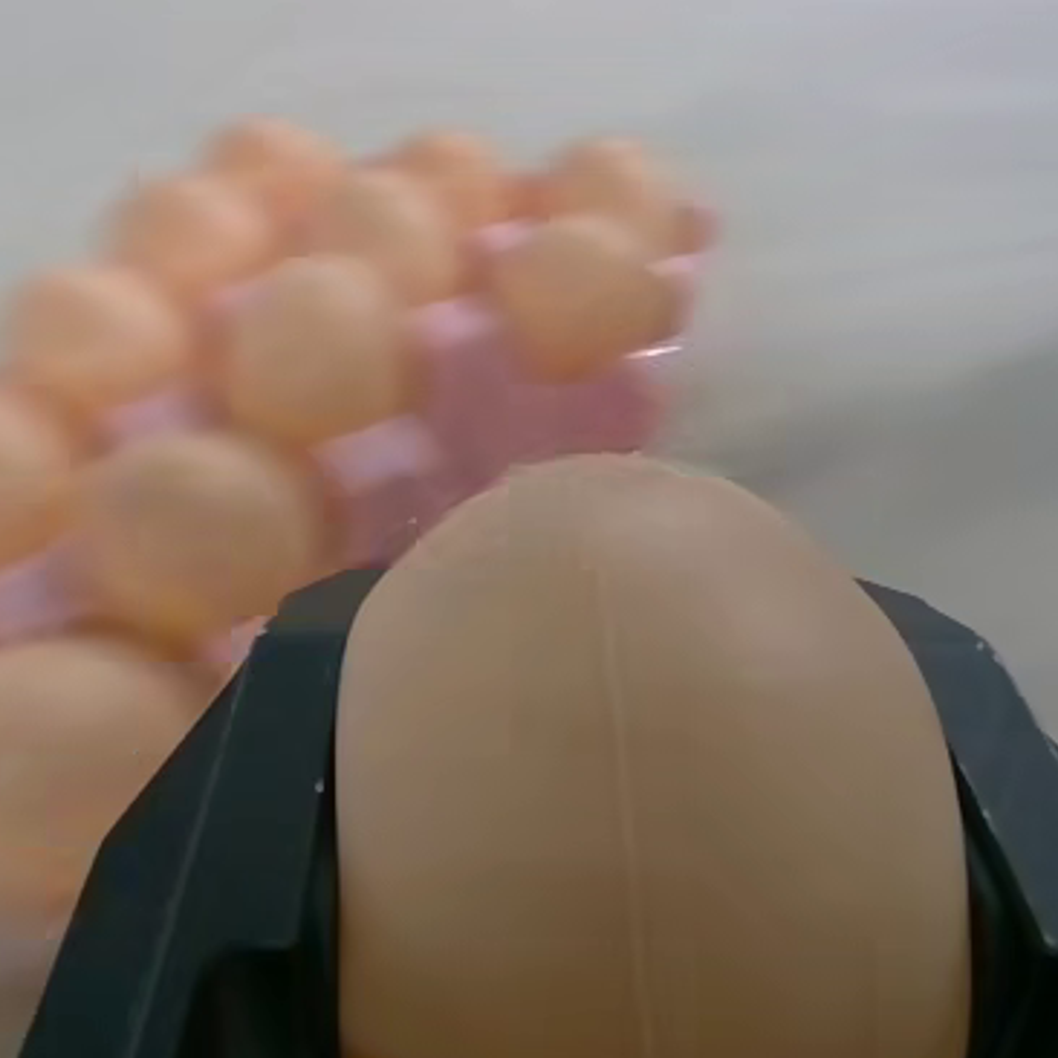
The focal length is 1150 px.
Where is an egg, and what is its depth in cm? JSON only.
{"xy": [660, 940], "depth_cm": 5.8}
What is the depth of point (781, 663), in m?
0.064
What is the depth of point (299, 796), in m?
0.063
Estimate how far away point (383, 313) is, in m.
0.223
